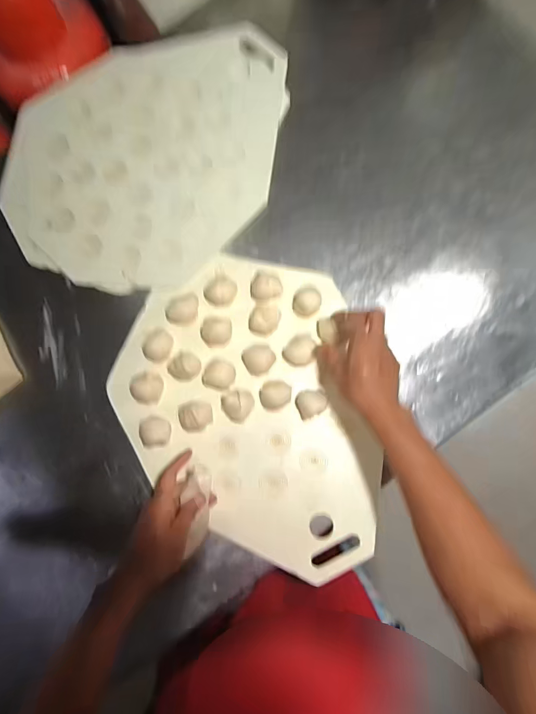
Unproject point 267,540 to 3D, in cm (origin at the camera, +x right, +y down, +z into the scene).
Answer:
(-0.2, 28.0, 59.8)

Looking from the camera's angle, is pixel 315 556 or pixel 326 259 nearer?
pixel 315 556

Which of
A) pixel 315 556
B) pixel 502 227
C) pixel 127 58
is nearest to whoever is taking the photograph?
pixel 315 556

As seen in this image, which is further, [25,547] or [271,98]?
[271,98]

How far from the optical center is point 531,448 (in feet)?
4.52

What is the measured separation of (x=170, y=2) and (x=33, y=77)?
0.37m

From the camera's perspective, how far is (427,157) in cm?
66.8

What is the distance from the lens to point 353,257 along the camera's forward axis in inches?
26.06

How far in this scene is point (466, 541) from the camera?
1.317 feet

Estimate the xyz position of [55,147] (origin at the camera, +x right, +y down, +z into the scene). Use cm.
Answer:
(-36.1, -35.5, 68.3)

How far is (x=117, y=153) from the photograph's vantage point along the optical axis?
27.38 inches

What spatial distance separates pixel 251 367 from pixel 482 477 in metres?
1.20

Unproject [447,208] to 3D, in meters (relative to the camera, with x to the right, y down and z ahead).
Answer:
(0.288, -0.238, 0.659)

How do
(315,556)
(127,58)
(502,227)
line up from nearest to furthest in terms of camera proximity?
(315,556) < (502,227) < (127,58)

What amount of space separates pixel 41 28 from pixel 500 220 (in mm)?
1042

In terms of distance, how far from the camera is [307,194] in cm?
71.6

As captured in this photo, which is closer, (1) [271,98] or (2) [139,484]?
(2) [139,484]

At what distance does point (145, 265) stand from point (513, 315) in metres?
0.59

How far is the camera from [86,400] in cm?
65.7

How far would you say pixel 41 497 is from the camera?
638 millimetres

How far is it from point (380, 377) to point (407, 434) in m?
0.08

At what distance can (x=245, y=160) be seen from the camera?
0.68 m

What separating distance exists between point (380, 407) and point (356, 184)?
0.39 metres
